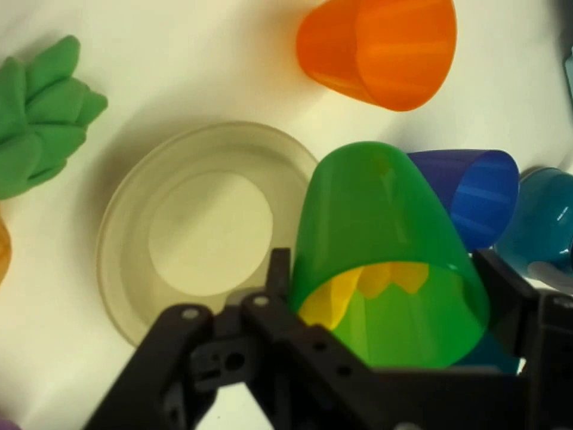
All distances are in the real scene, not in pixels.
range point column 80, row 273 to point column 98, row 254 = 1.9 in
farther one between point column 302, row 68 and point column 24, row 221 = point column 302, row 68
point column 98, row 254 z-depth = 8.9 in
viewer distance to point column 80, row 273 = 10.4 in
